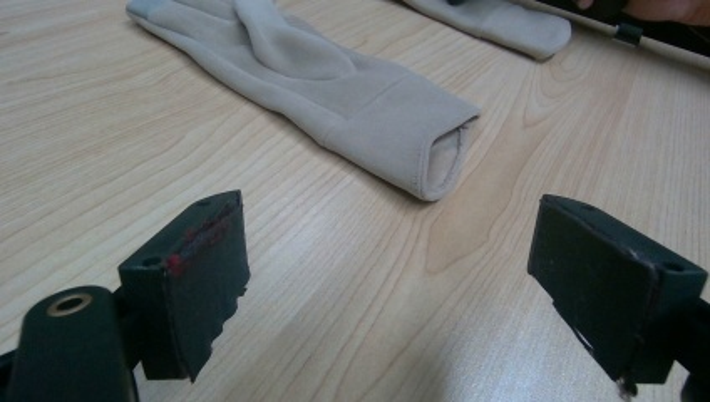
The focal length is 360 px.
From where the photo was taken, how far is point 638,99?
0.256 m

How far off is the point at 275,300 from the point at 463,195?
9.8 cm

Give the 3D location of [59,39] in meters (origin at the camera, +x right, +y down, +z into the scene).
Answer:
(-0.182, -0.100, 0.222)

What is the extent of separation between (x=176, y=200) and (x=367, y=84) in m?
0.125

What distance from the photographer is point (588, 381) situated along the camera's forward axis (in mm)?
119

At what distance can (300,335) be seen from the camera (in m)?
0.118

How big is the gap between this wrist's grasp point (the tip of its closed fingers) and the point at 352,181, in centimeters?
5.8

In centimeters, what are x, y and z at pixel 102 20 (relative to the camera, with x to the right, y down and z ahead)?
(-17.1, -12.2, 24.4)

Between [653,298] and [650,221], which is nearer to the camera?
[653,298]

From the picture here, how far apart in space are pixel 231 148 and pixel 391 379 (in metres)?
0.123

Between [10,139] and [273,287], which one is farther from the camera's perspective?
[10,139]

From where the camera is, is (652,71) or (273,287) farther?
(652,71)

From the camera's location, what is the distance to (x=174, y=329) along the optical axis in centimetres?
6.3

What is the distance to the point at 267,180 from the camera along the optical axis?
0.163m

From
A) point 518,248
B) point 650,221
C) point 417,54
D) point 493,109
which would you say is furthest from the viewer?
point 417,54

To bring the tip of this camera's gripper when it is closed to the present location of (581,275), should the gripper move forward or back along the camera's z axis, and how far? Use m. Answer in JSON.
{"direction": "back", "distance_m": 0.035}

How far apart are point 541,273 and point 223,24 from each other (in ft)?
0.804

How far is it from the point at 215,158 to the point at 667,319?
6.45 inches

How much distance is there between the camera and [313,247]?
14.2 cm

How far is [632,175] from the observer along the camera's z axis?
0.644ft

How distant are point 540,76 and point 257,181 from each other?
8.67 inches

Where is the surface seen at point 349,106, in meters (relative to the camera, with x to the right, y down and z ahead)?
(-0.003, -0.054, 0.207)

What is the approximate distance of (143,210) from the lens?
0.144 m

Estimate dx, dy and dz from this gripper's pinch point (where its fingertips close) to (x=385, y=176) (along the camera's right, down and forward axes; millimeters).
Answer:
(5, -19, 54)

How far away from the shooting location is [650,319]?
64 millimetres

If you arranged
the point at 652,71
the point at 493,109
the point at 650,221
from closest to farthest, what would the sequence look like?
1. the point at 650,221
2. the point at 493,109
3. the point at 652,71

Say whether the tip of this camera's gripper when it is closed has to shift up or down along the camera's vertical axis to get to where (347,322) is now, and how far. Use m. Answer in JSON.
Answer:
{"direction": "down", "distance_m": 0.033}
